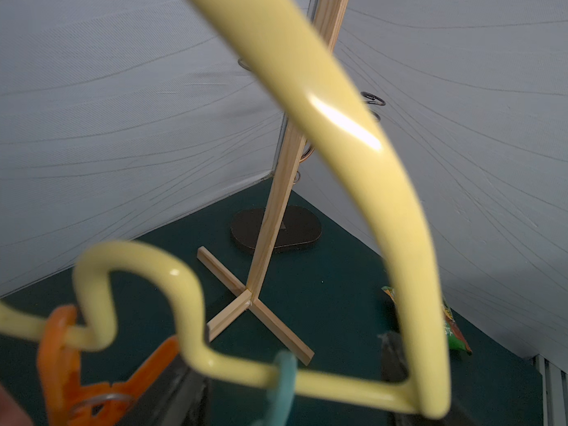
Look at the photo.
Needed: the hand-frame displacement taking the fingertips to the orange clothespin. In centimeters, please.
8.1 to the left / 2.3 down / 0.8 back

